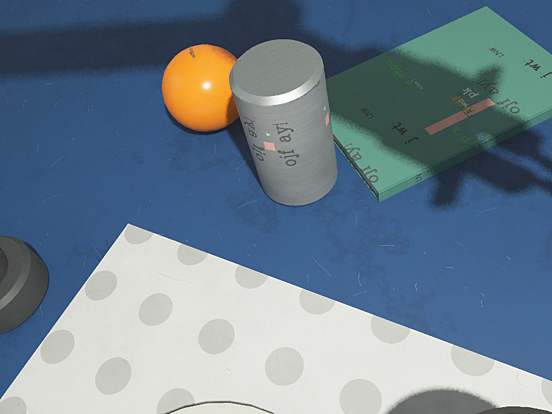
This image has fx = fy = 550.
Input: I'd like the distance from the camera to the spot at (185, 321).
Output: 40.8 centimeters
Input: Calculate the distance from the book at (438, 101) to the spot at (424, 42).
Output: 8.0 centimeters
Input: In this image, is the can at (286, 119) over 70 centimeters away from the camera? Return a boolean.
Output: False
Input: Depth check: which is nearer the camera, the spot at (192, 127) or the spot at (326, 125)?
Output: The spot at (326, 125)
